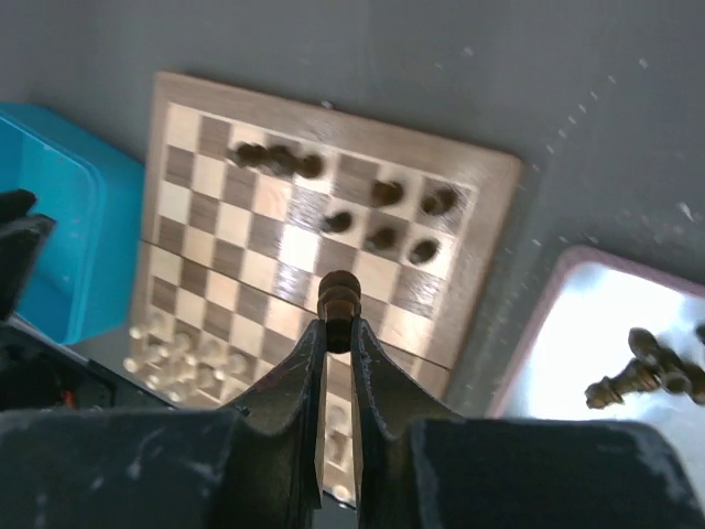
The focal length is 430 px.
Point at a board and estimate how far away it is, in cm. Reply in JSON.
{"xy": [236, 252], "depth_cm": 34.5}
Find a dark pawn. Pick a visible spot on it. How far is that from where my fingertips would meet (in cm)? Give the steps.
Where the fingertips would meet: pixel (341, 326), depth ~ 14.9 cm
Dark pawn: pixel (424, 250), depth ~ 28.0 cm
Ahead = object depth - fingertip depth = 28.0 - 14.9 = 13.1 cm
Right of the fingertips ~ 5.0 cm
Down from the fingertips ~ -3.1 cm
Straight-line distance = sqrt(ahead**2 + right**2 + down**2) = sqrt(13.1**2 + 5.0**2 + (-3.1)**2) = 14.4 cm
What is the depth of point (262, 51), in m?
0.329
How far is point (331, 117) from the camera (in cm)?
29.2
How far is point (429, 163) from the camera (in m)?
0.272
